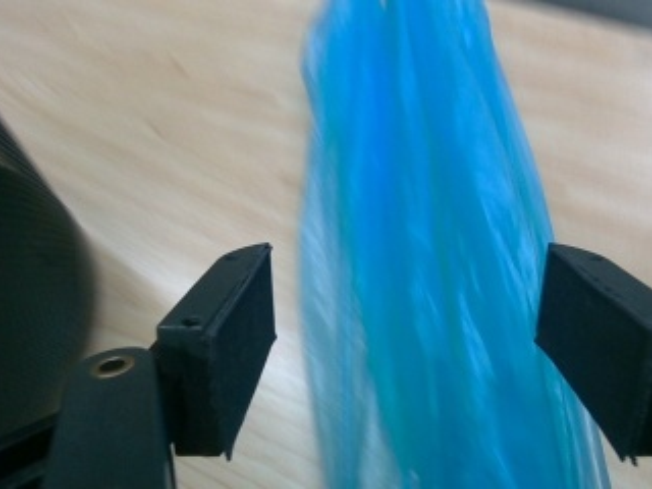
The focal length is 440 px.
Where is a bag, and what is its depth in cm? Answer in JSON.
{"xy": [428, 284], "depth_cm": 20.1}
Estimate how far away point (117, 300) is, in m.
0.194
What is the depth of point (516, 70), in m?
0.290
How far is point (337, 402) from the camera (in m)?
0.172
